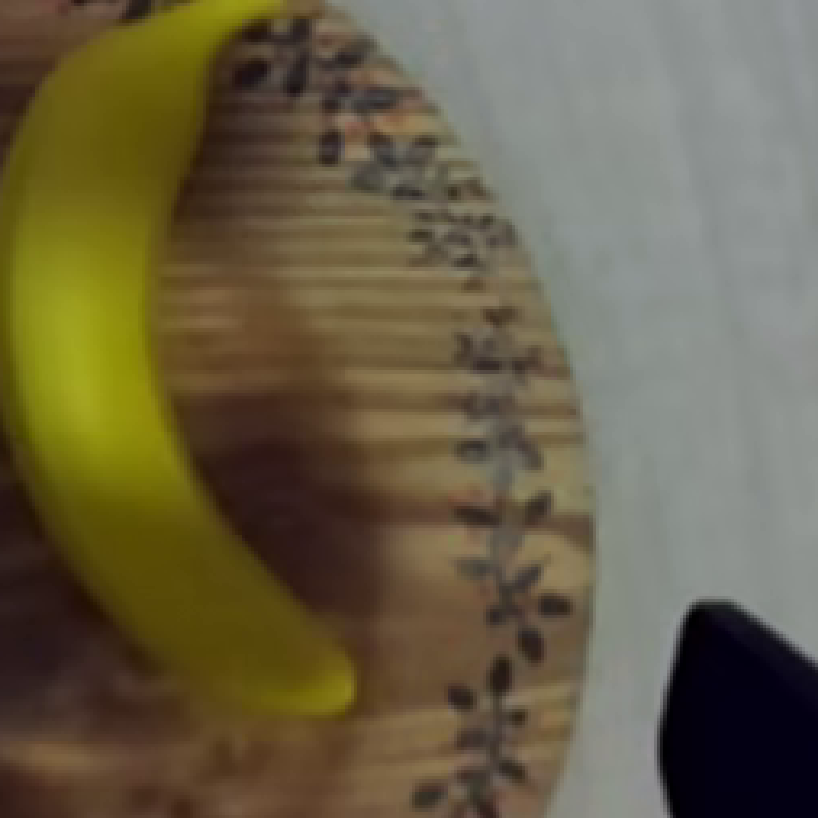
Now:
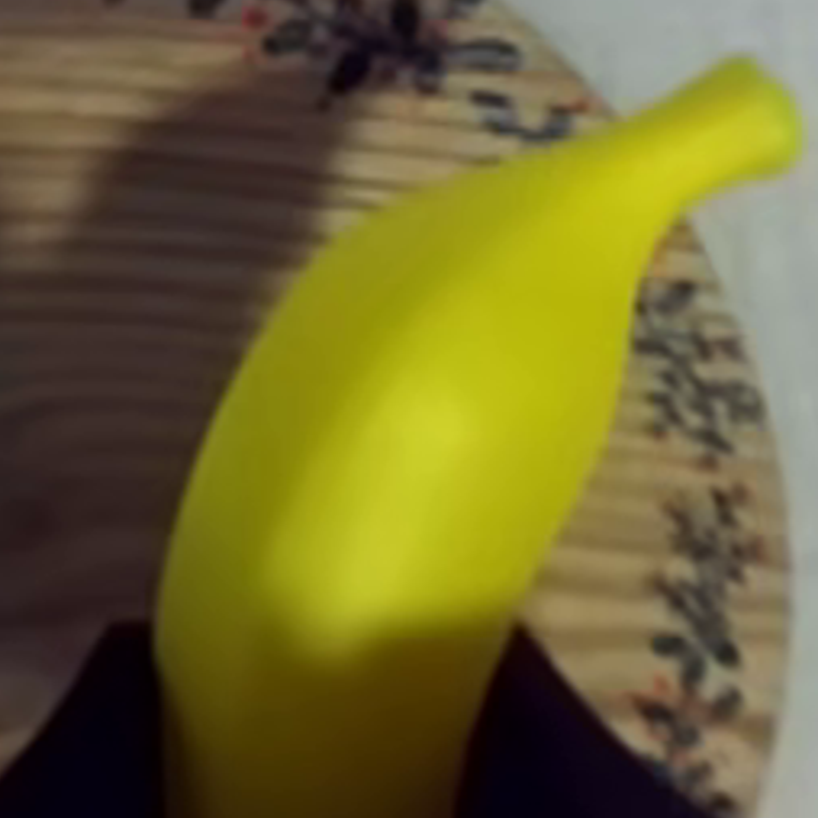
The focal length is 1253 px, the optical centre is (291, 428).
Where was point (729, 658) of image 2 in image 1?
[531, 461]
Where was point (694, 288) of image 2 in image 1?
[435, 142]
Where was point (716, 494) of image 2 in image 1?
[489, 314]
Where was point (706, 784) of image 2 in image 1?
[537, 586]
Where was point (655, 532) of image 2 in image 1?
[443, 352]
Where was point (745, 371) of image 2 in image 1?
[493, 207]
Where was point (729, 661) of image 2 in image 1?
[532, 464]
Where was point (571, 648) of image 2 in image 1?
[386, 458]
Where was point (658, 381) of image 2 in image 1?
[418, 220]
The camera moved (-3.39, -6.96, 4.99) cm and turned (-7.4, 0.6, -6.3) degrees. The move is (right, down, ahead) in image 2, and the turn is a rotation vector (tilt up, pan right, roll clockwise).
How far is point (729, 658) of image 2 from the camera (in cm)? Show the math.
Match in image 1: (531, 461)
Lens distortion: too large to triangulate
Depth by eye ≈ 24.4 cm
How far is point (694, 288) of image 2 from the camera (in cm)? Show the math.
Match in image 1: (435, 142)
Lens distortion: too large to triangulate
Depth by eye ≈ 22.2 cm
